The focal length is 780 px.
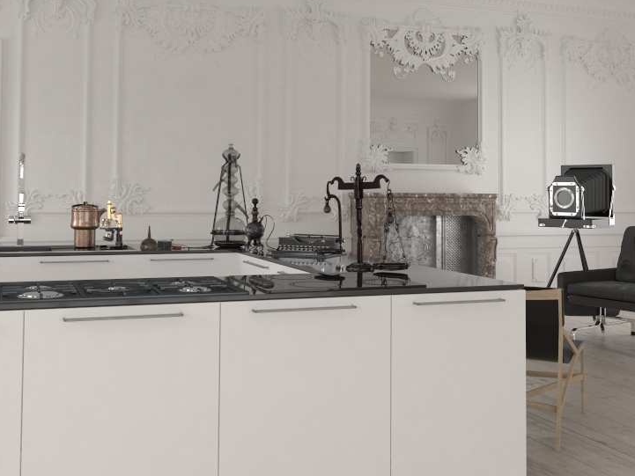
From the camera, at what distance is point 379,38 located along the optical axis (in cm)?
821

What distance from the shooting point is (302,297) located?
2.75m

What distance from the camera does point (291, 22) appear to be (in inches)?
308

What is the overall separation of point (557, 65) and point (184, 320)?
7.64m

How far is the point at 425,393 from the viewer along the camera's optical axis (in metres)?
2.92

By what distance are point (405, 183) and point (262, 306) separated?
234 inches

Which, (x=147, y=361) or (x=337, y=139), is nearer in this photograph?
(x=147, y=361)

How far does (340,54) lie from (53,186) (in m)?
3.19

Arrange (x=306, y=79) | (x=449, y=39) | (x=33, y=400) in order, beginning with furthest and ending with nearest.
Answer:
(x=449, y=39)
(x=306, y=79)
(x=33, y=400)

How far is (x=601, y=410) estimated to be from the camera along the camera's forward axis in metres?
4.63

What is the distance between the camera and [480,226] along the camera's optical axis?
8.37 m

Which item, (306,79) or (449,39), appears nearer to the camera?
(306,79)

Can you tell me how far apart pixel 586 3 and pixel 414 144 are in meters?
2.88

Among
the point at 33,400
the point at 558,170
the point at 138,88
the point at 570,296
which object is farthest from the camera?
the point at 558,170

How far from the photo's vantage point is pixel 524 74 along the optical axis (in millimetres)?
8925

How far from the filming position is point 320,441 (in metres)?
2.77

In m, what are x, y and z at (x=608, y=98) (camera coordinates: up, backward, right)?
(1.69, -9.38, 3.50)

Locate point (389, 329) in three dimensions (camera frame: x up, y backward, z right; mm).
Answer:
(-325, -2851, 258)

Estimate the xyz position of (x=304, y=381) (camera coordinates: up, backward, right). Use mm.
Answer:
(-490, -2739, -47)

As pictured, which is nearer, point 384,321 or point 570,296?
point 384,321

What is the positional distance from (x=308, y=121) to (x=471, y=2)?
94.9 inches

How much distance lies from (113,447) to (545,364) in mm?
4039

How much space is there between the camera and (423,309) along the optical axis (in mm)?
2897
